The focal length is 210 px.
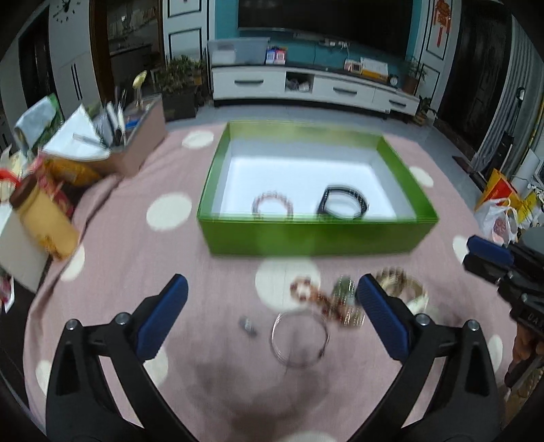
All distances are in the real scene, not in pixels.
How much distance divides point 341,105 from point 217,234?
1.945 meters

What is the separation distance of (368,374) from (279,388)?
92 mm

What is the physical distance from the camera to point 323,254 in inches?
9.29

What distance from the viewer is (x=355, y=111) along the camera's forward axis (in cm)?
172.2

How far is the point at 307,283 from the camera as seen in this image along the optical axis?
220 mm

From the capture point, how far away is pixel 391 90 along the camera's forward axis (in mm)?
1495

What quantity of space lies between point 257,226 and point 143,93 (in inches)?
128.78

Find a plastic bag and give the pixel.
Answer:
(499, 221)

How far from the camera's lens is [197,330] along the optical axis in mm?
180

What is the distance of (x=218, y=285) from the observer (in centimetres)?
21.6

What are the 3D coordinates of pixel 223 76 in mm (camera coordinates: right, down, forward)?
(-395, -1125, 1384)

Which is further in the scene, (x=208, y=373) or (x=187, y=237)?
(x=187, y=237)

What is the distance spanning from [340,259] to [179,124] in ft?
5.332

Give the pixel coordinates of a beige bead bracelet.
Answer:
(401, 284)

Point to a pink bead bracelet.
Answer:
[272,205]

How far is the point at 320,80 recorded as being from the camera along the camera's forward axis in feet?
4.815

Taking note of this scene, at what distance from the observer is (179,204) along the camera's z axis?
0.290 m

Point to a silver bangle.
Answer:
(299, 340)

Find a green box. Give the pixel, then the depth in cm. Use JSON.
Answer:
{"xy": [312, 236], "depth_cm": 20.6}

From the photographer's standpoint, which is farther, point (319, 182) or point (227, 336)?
point (319, 182)

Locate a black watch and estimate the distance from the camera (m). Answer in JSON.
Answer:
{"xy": [343, 201], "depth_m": 0.308}

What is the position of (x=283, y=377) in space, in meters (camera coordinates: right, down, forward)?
(0.011, 0.154, 0.154)
